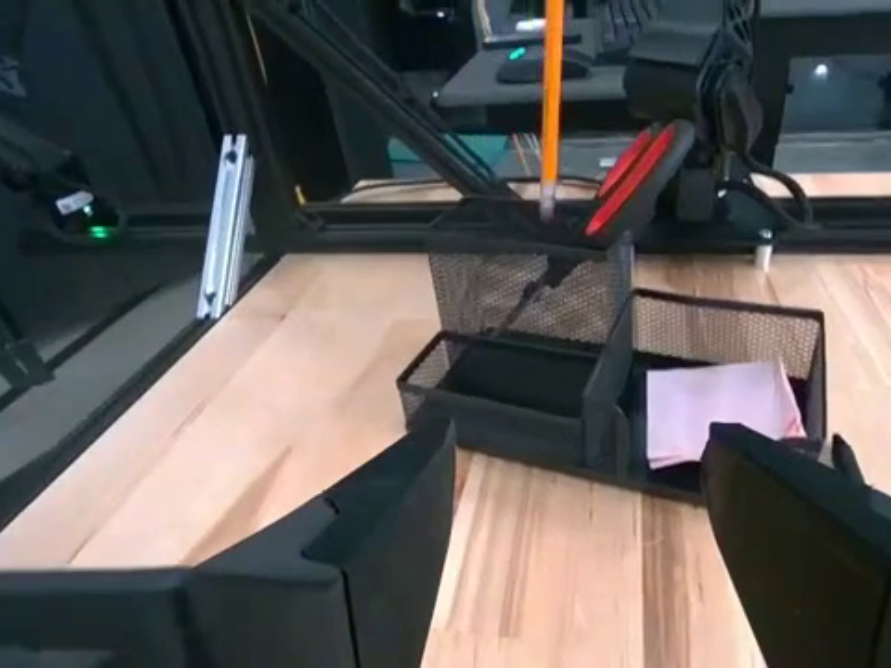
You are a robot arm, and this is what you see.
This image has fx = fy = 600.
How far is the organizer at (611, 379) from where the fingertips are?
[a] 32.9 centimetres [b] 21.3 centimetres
b
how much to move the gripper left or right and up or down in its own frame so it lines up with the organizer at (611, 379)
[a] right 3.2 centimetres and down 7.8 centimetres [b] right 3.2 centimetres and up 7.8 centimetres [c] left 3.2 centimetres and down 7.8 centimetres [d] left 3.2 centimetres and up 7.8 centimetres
a
